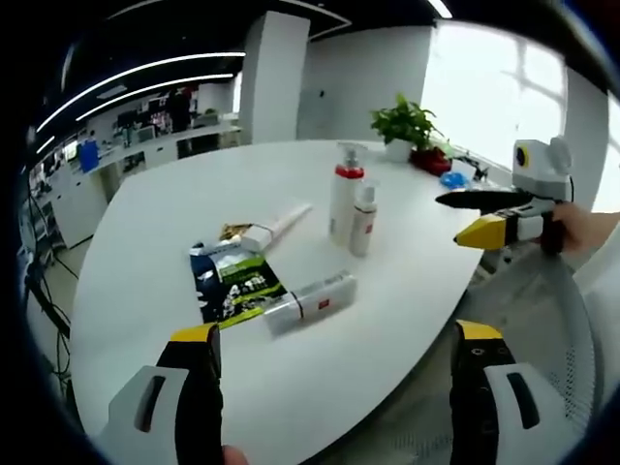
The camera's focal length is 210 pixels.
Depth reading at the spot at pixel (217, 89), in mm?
3797mm
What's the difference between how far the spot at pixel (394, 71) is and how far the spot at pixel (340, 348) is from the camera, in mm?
1637mm
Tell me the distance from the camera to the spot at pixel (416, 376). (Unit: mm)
176mm
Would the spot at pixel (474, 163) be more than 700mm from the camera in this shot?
yes
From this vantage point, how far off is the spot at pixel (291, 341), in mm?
202mm
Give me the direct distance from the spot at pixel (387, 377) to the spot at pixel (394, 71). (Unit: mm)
2898mm
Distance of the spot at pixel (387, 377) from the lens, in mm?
174mm
